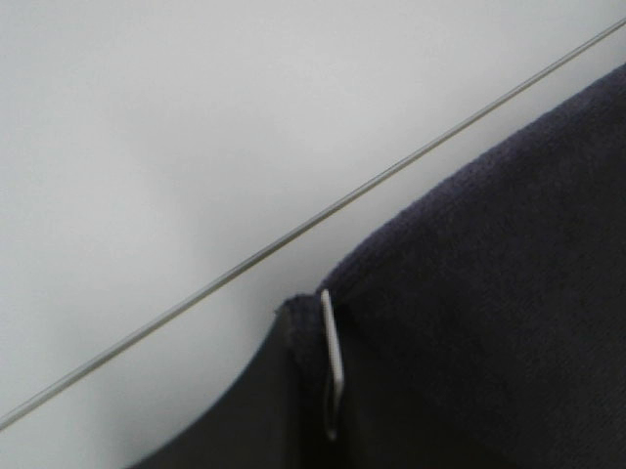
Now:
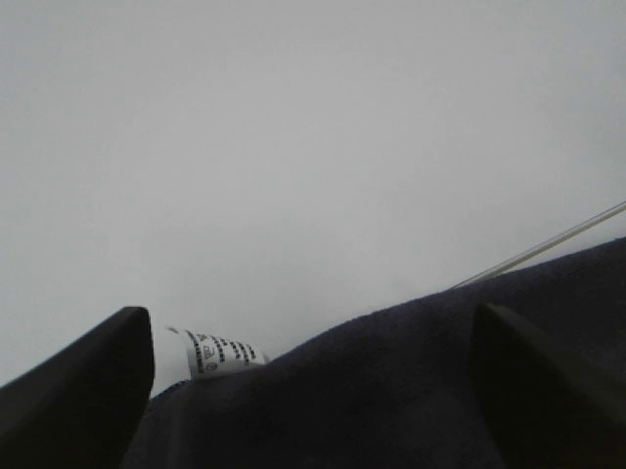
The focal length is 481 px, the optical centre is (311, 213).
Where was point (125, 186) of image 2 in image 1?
[72, 93]
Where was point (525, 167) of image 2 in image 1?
[462, 38]
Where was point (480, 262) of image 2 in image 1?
[420, 137]
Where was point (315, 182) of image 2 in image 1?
[262, 72]
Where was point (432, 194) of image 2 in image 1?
[376, 75]
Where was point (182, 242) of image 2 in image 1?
[141, 146]
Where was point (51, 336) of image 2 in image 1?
[36, 245]
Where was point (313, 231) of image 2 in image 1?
[266, 122]
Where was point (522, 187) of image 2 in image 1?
[458, 59]
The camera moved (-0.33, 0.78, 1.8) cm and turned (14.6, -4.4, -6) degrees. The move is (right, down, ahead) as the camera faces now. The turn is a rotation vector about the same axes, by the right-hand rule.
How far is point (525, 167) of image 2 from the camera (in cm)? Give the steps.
Match in image 1: (462, 38)
Lens distortion: small
Corrected for the turn = (462, 38) rotated by (-14.6, 4.4, 6) degrees = (505, 182)
Shift in x = 505 − 525 = -20 px
Pixels from centre = 505 − 311 = 194 px
Depth = (focal length × move right − pixels from centre × move ahead) / shift = (481 × (-0.33) − 194 × 1.8) / (-20) = (-158.73 − 349.2) / (-20) = -507.93 / (-20) = 25.4 cm
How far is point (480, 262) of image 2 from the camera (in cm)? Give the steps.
Match in image 1: (420, 137)
Lens distortion: small
Corrected for the turn = (420, 137) rotated by (-14.6, 4.4, 6) degrees = (460, 274)
Shift in x = 460 − 480 = -20 px
Pixels from centre = 460 − 311 = 149 px
Depth = (focal length × move right − pixels from centre × move ahead) / shift = (481 × (-0.33) − 149 × 1.8) / (-20) = (-158.73 − 268.2) / (-20) = -426.93 / (-20) = 21.3 cm
